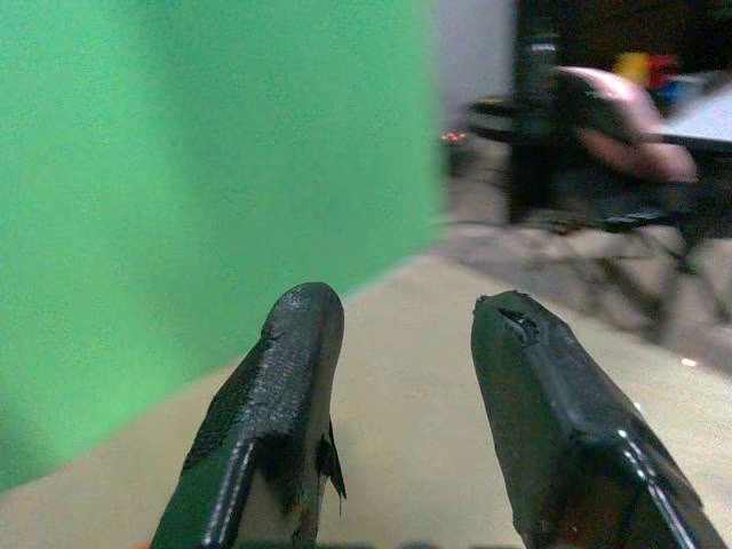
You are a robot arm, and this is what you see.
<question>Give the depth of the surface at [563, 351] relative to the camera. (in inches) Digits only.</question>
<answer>2.7</answer>
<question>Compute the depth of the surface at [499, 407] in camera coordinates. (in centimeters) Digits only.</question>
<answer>8.6</answer>
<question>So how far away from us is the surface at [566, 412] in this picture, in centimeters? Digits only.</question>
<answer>6.2</answer>
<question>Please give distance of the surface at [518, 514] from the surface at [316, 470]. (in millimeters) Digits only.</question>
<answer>33</answer>
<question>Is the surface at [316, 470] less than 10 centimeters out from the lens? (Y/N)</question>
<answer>Y</answer>
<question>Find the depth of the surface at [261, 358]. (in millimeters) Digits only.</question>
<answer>68</answer>
